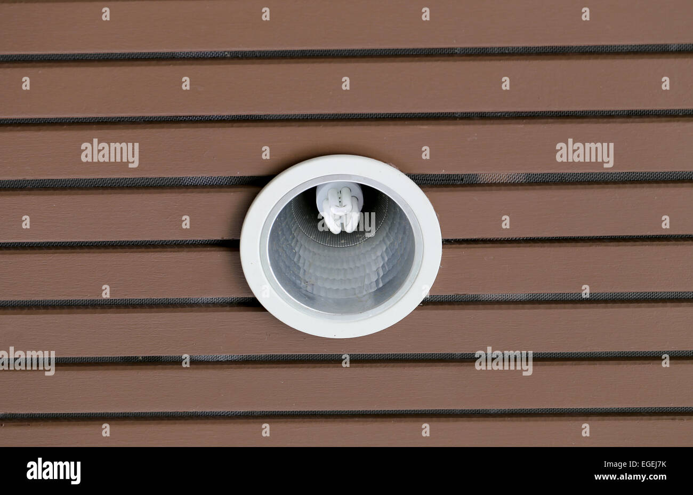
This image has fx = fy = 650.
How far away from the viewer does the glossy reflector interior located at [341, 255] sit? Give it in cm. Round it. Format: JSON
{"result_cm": 58}

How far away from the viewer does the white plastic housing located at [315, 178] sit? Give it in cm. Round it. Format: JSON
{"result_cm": 53}

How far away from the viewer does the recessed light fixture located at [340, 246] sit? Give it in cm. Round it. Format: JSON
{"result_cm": 58}

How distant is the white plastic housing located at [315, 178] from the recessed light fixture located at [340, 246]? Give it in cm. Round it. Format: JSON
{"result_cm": 8}

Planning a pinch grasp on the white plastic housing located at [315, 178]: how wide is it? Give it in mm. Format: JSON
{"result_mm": 166}

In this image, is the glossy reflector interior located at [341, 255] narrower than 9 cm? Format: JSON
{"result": false}

